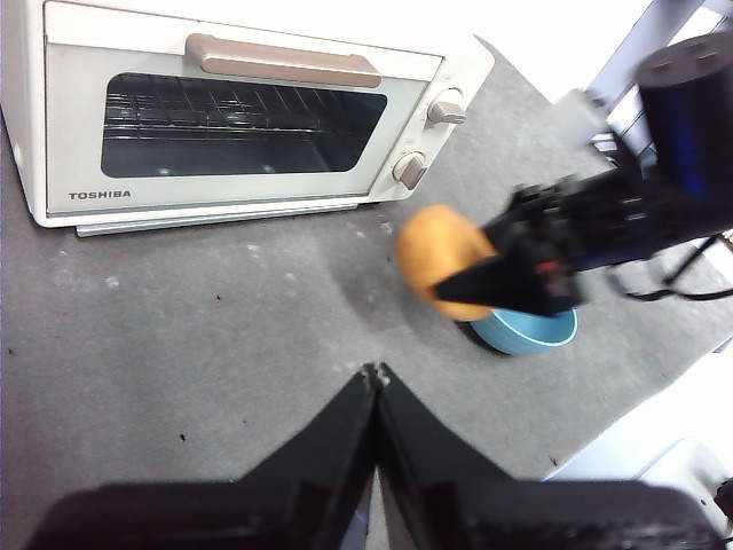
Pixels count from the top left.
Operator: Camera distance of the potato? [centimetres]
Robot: 37.9 cm
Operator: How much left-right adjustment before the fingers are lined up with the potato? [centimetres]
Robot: right: 4.8 cm
